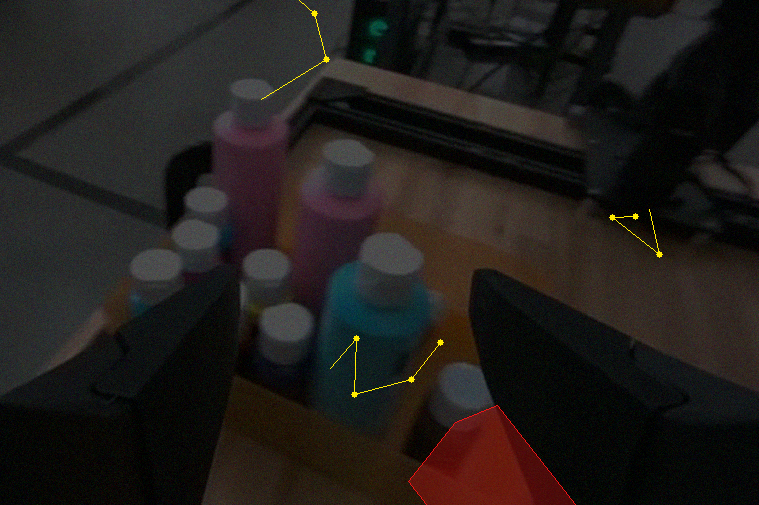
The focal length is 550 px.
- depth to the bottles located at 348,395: 27.6 cm.
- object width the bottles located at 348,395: 4.8 cm.
